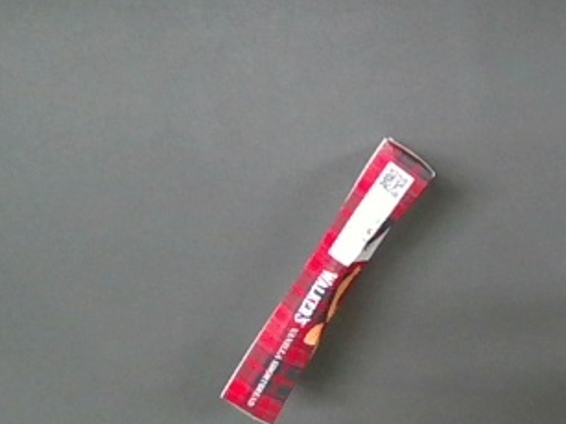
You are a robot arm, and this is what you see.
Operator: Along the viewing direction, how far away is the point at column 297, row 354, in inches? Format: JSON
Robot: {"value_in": 19.9}
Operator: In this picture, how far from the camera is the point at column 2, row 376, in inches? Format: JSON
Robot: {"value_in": 24.3}
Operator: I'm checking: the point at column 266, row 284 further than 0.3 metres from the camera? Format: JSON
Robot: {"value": true}
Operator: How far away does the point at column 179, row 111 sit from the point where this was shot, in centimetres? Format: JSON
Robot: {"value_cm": 57.3}
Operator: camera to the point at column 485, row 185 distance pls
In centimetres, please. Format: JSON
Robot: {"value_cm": 53.7}
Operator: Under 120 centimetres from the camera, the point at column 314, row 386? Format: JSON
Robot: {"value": true}
